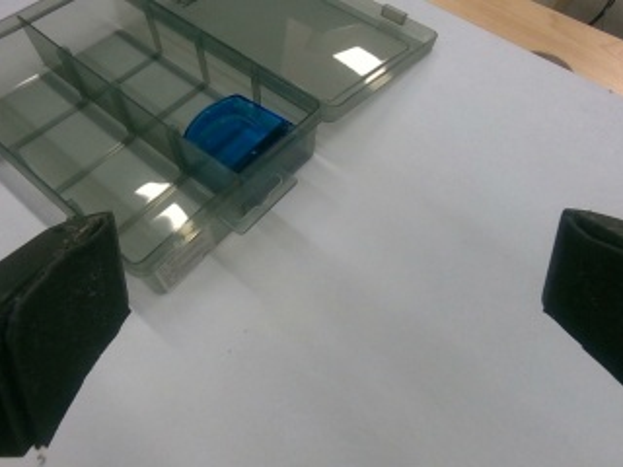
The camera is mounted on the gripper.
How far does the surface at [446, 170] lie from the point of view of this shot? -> 0.266 m.
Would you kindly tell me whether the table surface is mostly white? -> Yes, it is mostly white.
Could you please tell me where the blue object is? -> The blue object is in a compartment of the see-through grey organizer box.
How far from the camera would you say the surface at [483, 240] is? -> 0.241 m.
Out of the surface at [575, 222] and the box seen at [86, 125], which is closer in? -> The surface at [575, 222].
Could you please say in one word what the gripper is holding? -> Nothing
